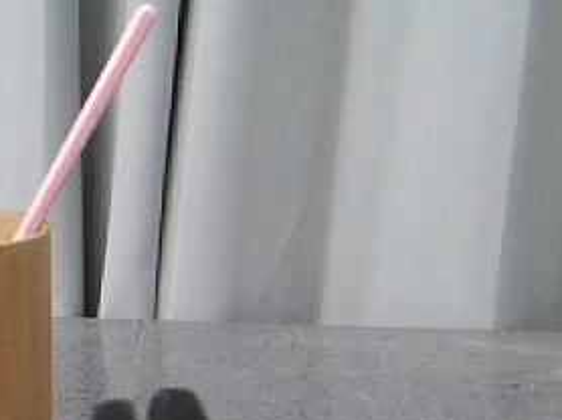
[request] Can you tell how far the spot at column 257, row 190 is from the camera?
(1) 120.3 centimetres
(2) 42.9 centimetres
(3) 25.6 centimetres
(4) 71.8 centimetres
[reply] 4
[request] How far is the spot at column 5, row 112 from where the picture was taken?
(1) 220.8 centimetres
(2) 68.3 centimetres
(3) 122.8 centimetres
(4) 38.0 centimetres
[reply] 2
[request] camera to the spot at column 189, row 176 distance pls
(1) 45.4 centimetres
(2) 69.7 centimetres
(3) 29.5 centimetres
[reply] 2
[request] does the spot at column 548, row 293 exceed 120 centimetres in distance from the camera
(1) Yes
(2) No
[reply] 2
